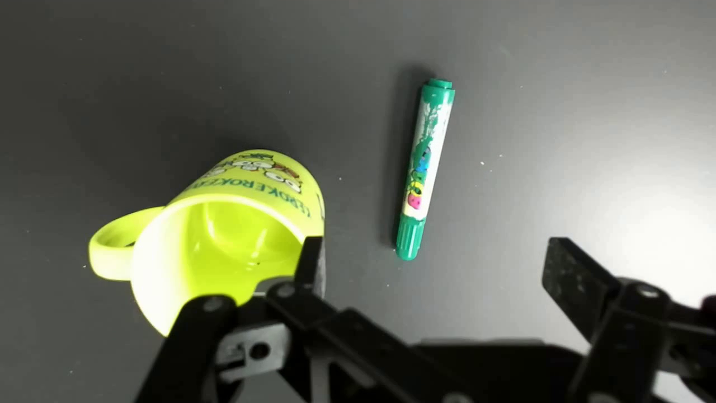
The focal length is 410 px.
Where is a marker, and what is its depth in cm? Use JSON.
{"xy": [424, 162], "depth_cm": 25.3}
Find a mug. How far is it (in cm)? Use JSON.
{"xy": [252, 182], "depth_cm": 19.6}
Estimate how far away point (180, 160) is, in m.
0.266
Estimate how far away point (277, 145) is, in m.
0.265
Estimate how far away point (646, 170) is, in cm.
28.1
